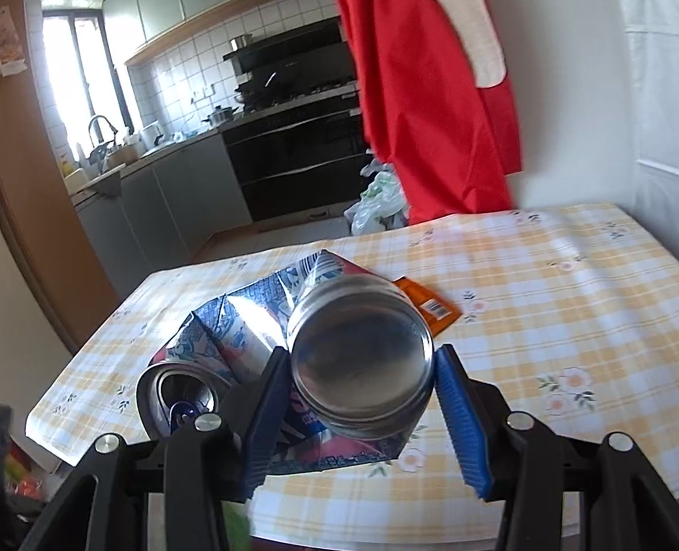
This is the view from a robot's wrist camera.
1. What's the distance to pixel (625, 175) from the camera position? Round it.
The camera is 55cm from pixel (625, 175).
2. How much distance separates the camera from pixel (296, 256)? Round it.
Pixel (296, 256) sits about 75cm away.
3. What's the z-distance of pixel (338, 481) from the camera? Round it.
Somewhere near 30cm.
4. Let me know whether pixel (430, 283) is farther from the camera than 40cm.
yes
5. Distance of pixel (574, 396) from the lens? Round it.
That's 29cm.
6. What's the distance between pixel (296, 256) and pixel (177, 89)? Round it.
I get 262cm.
